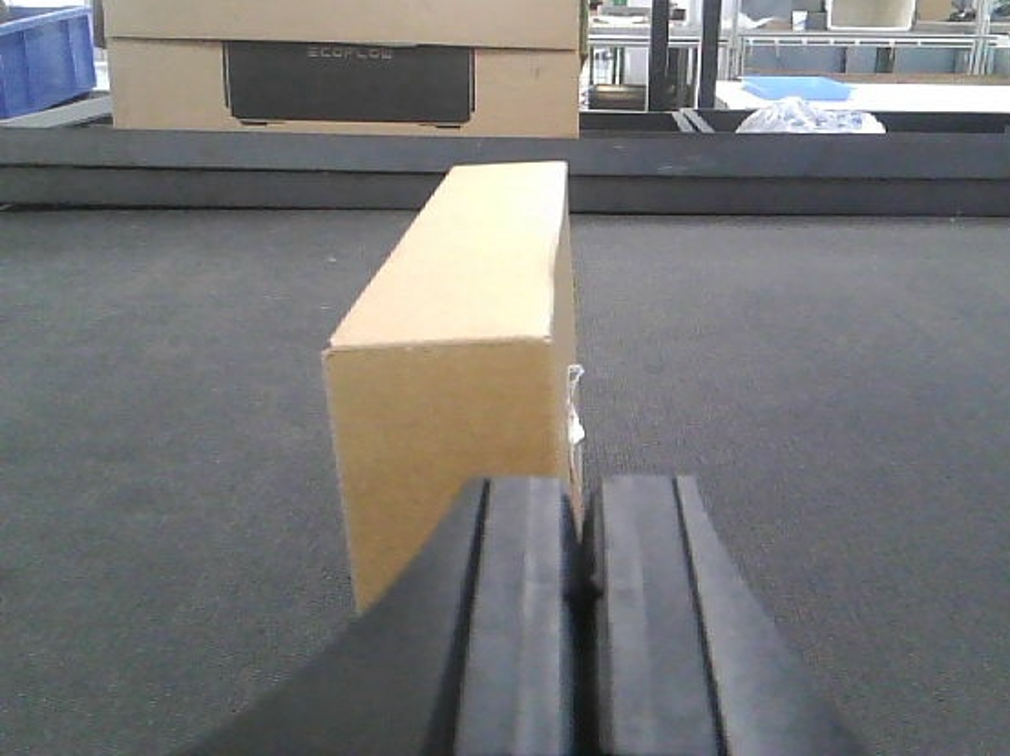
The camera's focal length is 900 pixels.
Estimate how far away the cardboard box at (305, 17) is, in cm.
90.9
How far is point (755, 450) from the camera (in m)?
0.482
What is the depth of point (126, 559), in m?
0.381
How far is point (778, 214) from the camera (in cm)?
95.8
